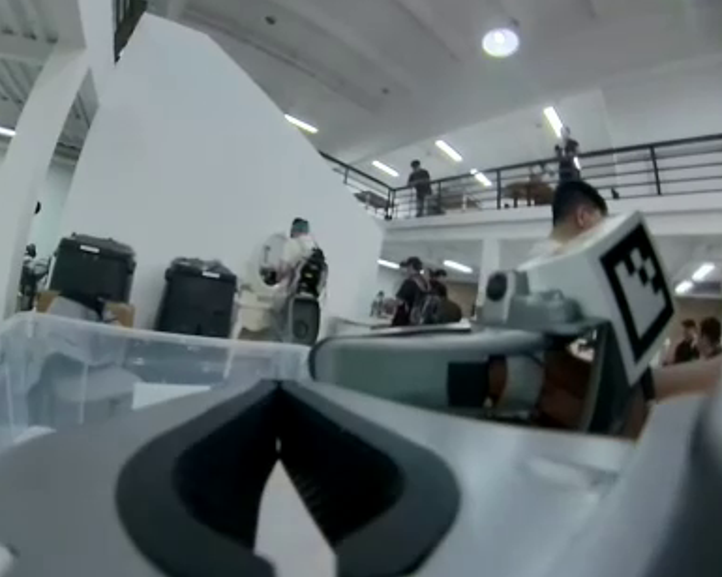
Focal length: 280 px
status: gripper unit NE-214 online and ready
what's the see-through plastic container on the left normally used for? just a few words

storing or carrying things

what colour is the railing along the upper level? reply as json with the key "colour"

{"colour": "black"}

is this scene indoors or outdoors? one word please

indoors

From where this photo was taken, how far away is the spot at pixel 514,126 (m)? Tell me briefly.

6.19m.

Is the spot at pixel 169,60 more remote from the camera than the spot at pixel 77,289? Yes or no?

yes

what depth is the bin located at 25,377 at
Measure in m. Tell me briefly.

Its depth is about 0.26m.

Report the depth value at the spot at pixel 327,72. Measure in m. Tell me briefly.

Estimated at 5.47m.

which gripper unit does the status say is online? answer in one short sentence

the gripper unit online is NE-214.

